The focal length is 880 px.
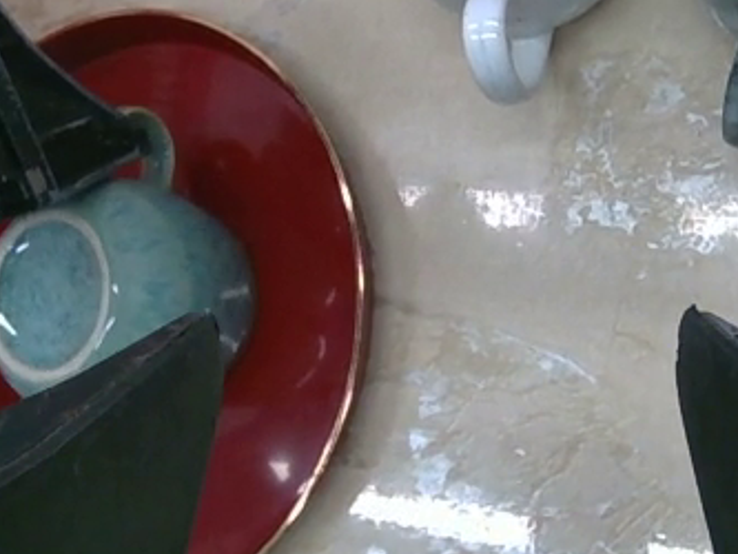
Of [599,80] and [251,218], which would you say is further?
[251,218]

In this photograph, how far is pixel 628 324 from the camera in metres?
0.346

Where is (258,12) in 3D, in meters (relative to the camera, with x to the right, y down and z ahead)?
(-0.056, -0.135, 0.446)

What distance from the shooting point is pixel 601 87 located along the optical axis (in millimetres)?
358

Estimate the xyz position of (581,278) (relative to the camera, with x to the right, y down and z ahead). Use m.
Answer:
(0.089, 0.000, 0.357)

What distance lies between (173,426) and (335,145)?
0.303 meters

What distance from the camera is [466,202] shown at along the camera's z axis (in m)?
0.384

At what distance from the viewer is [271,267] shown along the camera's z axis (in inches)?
16.75

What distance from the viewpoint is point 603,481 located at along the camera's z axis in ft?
1.139

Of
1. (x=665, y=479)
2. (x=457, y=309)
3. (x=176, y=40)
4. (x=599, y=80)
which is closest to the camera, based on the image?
(x=665, y=479)

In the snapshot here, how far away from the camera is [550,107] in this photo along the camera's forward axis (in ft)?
1.208

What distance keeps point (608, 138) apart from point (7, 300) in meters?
0.259

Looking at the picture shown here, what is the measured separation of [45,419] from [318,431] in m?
0.309

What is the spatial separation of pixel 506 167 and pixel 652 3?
0.093 metres

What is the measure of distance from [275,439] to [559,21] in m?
0.227

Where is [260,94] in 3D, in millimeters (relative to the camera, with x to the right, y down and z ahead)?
(-53, -91, 435)

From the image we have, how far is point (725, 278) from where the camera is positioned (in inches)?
12.97

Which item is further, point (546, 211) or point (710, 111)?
point (546, 211)

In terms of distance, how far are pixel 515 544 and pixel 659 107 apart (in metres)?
0.190

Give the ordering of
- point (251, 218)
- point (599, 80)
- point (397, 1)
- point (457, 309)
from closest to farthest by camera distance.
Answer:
point (599, 80)
point (457, 309)
point (397, 1)
point (251, 218)

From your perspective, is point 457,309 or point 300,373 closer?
point 457,309

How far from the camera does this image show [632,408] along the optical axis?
34.4 cm

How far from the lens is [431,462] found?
383mm
